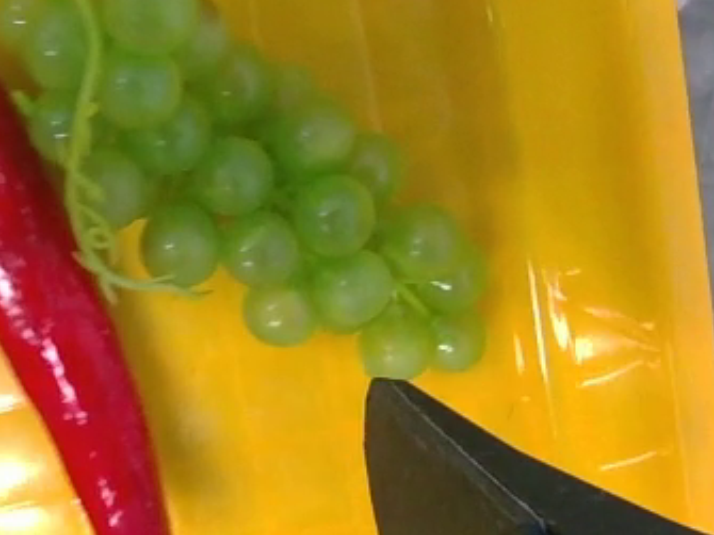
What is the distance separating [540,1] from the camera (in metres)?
0.223

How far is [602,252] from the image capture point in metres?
0.224

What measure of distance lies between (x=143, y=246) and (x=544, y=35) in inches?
4.09

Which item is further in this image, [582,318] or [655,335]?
[582,318]

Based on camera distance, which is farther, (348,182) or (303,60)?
(303,60)

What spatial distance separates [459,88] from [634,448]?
0.320 feet

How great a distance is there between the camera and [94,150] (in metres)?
0.191

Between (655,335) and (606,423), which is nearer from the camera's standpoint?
(655,335)

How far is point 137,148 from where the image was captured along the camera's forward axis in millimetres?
192

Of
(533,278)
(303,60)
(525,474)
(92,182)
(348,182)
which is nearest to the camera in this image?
(525,474)

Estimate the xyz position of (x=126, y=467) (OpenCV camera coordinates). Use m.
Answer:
(-0.056, 0.049, 0.221)

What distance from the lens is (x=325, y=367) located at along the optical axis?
0.255 m

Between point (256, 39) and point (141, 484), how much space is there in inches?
4.55

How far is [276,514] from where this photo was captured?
0.260m

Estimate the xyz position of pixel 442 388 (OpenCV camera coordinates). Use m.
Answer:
(0.022, 0.033, 0.263)

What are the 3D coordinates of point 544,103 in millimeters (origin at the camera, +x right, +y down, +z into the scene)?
(43, -39, 234)

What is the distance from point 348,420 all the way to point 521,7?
0.115m

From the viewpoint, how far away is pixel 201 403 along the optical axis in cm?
24.9

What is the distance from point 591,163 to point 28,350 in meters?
0.136

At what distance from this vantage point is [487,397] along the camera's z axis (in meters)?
0.266

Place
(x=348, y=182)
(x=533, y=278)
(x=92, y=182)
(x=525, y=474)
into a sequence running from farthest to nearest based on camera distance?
(x=533, y=278) > (x=348, y=182) > (x=92, y=182) > (x=525, y=474)

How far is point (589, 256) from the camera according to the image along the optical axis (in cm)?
23.2

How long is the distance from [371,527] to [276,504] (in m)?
0.029
